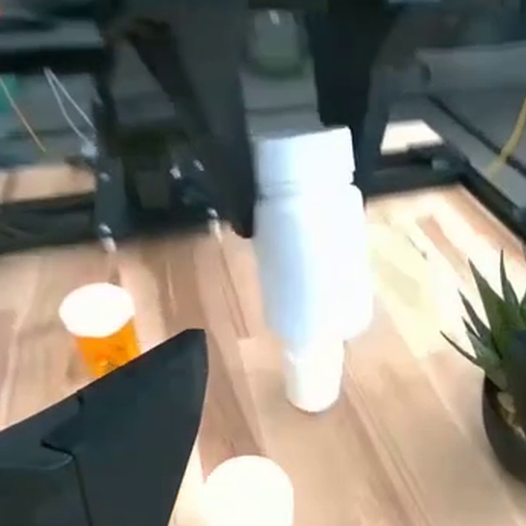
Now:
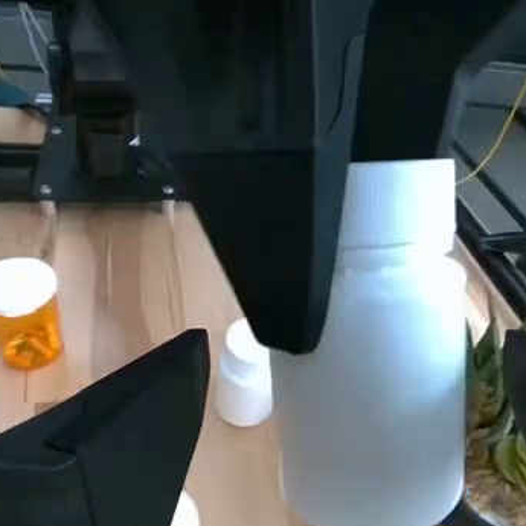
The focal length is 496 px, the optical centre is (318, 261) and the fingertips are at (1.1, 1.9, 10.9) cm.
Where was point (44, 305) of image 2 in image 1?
[124, 324]
